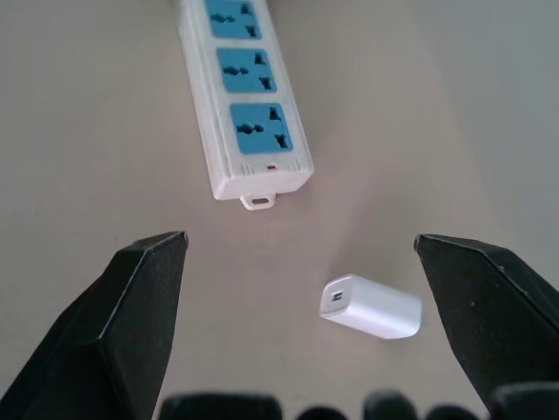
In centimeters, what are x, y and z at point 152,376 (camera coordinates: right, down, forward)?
(-2.5, 3.3, 7.4)

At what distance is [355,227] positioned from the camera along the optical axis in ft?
0.884

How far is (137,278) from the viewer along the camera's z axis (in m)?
0.069

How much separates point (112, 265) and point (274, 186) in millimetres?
159

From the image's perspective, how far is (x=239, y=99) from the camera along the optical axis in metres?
0.221

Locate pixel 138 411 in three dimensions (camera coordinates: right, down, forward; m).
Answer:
(-0.025, 0.036, 0.067)

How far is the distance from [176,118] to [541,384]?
0.754 feet

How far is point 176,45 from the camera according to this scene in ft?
0.861

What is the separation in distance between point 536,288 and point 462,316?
1.8 centimetres

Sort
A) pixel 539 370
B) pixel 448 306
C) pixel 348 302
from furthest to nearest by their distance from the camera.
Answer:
pixel 348 302 > pixel 448 306 > pixel 539 370

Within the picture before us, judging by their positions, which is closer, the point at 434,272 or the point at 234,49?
the point at 434,272

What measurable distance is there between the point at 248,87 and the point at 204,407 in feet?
0.666

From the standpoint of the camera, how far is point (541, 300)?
0.065 meters

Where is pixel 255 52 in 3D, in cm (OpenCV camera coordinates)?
(-1.5, -10.0, 23.7)

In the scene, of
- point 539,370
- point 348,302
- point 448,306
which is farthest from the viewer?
point 348,302

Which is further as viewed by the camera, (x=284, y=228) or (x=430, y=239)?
(x=284, y=228)

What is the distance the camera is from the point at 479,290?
77 mm

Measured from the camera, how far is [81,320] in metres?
0.060

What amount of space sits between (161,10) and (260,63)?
0.092 meters

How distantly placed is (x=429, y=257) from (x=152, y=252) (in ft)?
0.224

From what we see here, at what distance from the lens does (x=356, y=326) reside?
0.228 m

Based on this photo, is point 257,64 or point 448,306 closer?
point 448,306

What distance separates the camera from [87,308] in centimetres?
6.3
